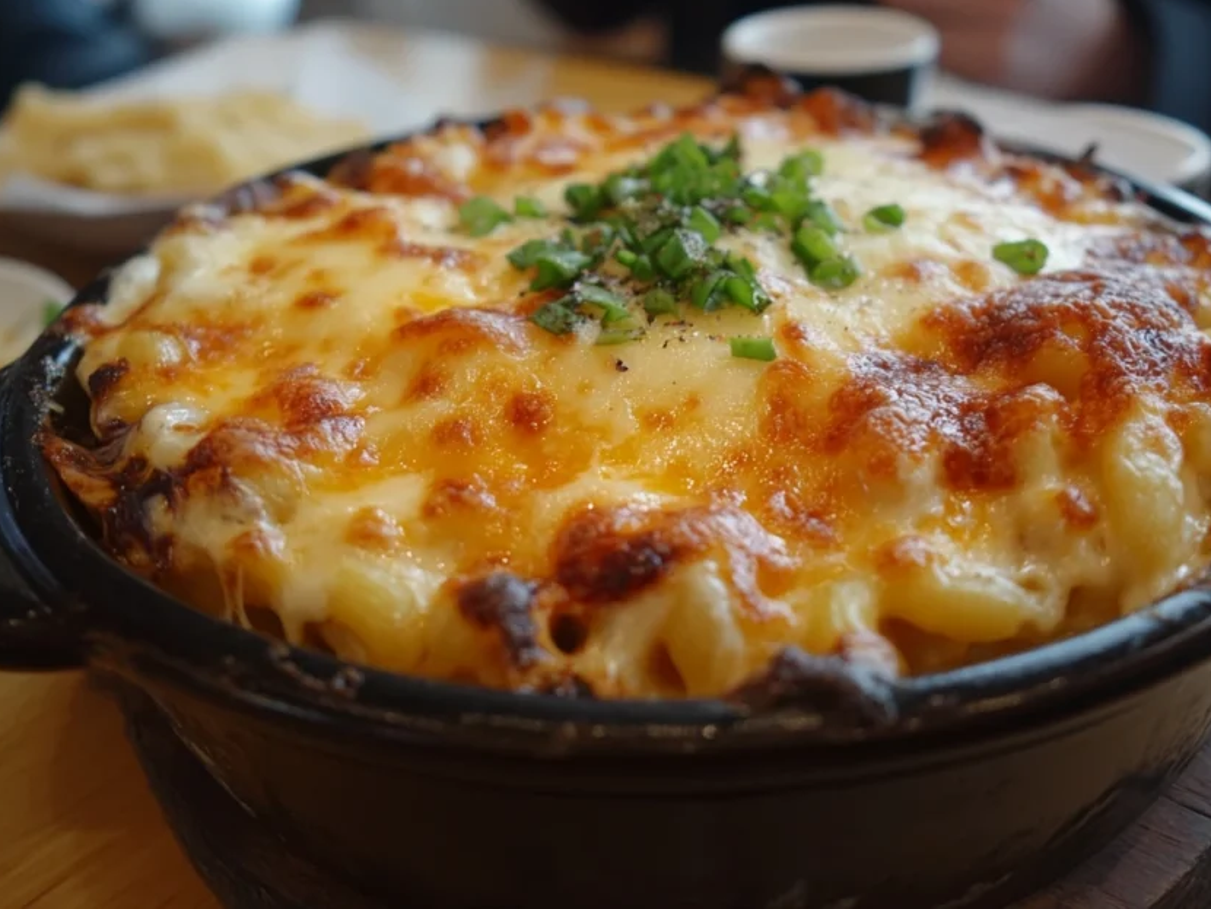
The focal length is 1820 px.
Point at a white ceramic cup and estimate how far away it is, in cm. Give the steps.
Location: (841, 50)
Edges: (721, 37), (937, 62)
Apparent size = √((937 - 721)² + (62 - 37)²) = 217 px
Physical size ≈ 5.7 cm
Distance from the camera = focal length · physical size / apparent size = 1820 · 5.7 / 217 = 47.8 cm
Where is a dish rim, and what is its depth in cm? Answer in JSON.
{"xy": [701, 724], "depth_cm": 21.7}
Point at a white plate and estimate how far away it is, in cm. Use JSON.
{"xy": [1095, 126], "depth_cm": 44.0}
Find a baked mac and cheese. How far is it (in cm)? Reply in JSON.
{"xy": [682, 397], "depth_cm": 26.4}
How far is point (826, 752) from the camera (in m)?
0.218
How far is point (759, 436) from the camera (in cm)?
26.0
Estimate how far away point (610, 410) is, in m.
0.263
